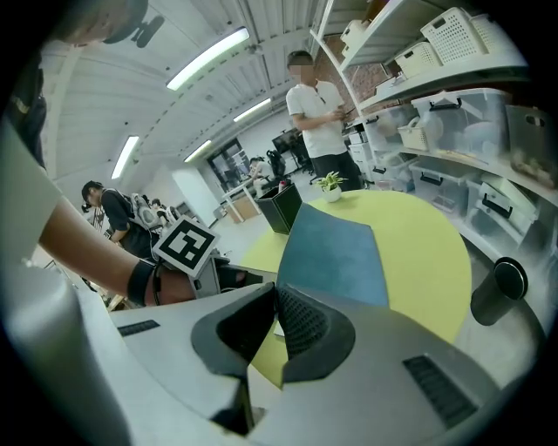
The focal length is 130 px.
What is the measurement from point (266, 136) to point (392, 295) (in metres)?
5.88

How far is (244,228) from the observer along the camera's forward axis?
9.061 ft

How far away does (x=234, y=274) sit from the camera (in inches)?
6.64

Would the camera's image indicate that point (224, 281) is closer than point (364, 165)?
Yes

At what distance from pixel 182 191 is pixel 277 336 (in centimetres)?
512.8

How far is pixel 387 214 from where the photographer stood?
0.25 metres

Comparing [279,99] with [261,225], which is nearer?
[261,225]

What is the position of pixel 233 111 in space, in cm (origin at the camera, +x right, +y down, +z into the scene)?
(-143.2, -344.4, 334.6)

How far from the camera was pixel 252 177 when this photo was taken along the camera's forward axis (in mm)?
3318

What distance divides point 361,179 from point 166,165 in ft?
17.93

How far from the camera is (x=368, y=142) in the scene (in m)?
1.39

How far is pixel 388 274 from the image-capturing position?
15.2 centimetres

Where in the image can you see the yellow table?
(418, 235)

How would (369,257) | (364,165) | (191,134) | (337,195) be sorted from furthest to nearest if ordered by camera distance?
1. (191,134)
2. (364,165)
3. (337,195)
4. (369,257)

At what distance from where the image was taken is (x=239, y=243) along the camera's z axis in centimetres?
225.7

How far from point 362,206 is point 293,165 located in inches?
222.01

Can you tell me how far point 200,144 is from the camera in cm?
387.9

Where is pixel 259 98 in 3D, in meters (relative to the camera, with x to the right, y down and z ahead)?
(-0.584, -3.702, 3.132)
